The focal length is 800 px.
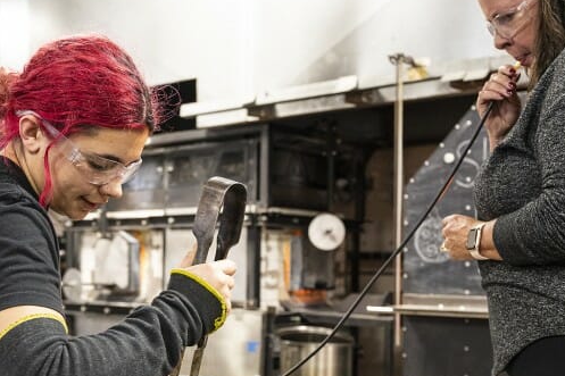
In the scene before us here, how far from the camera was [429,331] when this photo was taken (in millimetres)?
3399

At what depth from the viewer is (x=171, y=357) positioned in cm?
96

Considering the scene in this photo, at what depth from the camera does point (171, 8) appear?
5226 mm

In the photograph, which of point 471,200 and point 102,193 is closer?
point 102,193

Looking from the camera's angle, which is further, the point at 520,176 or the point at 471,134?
the point at 471,134

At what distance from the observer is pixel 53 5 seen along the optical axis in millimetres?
6079

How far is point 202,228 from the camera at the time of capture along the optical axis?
104 cm

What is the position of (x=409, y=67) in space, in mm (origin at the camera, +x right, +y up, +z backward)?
(596, 562, -3874)

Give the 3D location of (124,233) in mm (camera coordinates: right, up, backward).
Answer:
(-1004, -289, -5007)

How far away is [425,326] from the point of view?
3414 mm

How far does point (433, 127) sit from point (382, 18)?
4.08 ft

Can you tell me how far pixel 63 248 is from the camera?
6.03 m

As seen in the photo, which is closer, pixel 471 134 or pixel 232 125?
pixel 471 134

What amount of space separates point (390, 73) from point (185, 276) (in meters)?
3.37

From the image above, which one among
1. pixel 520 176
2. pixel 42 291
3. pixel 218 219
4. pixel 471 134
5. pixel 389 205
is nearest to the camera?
pixel 42 291

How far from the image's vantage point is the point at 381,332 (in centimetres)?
588

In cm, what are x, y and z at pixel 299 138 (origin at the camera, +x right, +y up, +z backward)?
(10, 30, -493)

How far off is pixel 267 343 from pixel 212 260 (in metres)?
3.52

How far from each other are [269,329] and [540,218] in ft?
11.4

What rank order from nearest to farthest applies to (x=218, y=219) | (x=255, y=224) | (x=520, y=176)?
(x=218, y=219) < (x=520, y=176) < (x=255, y=224)

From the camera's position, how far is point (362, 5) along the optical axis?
4760 millimetres

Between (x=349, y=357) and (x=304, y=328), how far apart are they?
297 mm

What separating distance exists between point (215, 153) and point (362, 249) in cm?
179
